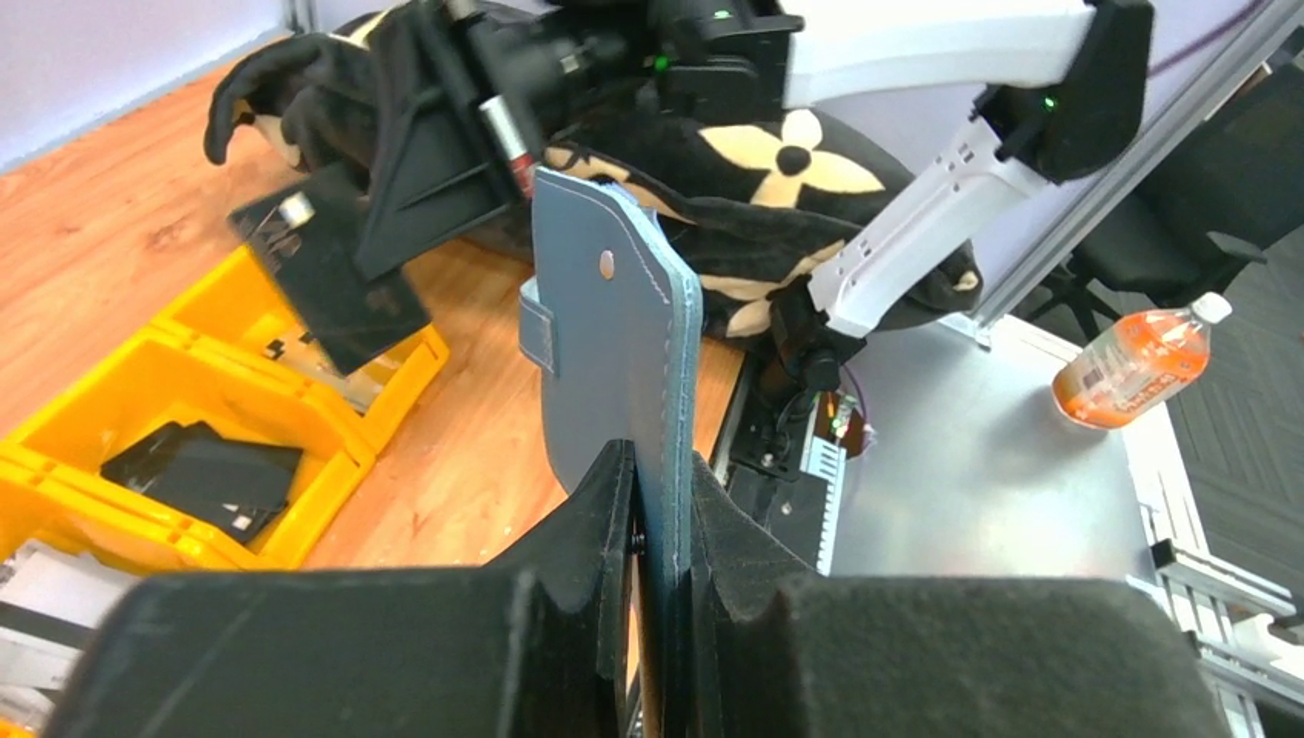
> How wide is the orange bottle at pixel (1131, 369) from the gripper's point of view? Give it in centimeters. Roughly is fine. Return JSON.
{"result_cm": 11}
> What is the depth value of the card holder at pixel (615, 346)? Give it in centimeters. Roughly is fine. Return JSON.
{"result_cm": 13}
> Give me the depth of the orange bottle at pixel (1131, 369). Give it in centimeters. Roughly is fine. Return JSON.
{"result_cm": 76}
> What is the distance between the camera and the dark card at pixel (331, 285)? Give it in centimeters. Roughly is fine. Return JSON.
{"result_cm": 30}
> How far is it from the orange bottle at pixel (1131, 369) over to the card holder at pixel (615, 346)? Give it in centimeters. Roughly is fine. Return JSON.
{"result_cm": 84}
